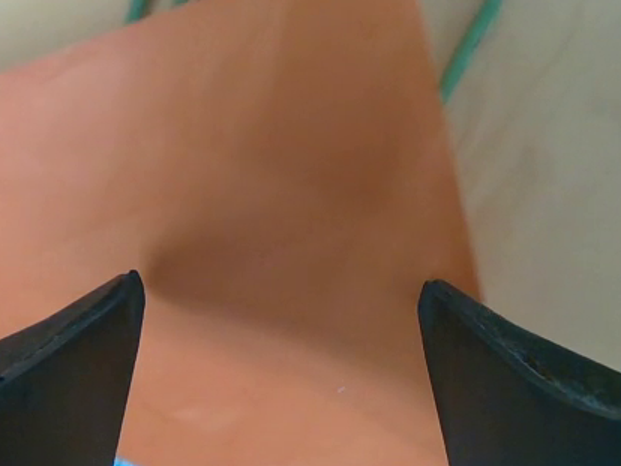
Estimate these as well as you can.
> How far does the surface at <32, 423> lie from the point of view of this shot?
3.4 inches.
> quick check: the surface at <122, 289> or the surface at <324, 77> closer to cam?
The surface at <122, 289>.
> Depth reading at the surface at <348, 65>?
6.7 inches.
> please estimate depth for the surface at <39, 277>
7.6 inches.
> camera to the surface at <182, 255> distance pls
7.4 inches.
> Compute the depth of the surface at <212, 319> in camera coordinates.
7.6 inches.
